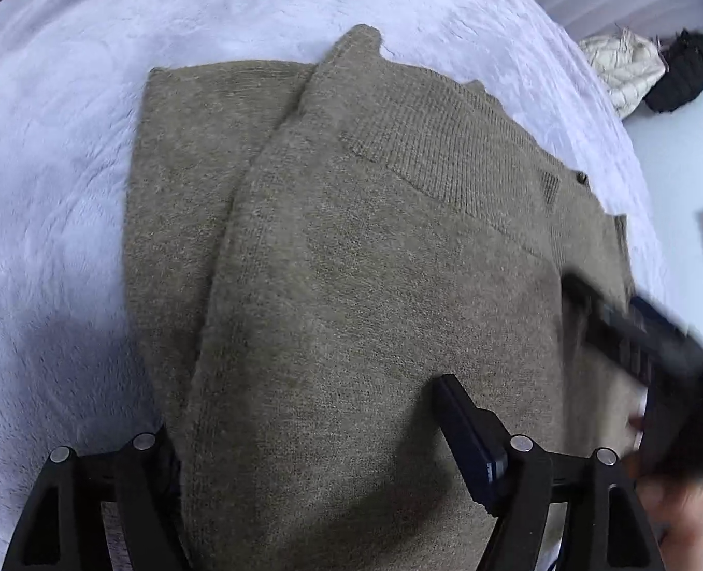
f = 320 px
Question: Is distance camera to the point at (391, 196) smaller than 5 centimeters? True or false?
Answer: False

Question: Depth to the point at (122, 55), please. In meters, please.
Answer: 0.091 meters

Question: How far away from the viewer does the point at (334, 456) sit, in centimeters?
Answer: 8.6 centimeters

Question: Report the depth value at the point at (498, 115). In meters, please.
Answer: 0.176 meters

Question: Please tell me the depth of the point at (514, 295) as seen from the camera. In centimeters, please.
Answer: 14.3 centimeters

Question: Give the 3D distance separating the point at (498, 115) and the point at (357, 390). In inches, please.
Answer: 7.6 inches

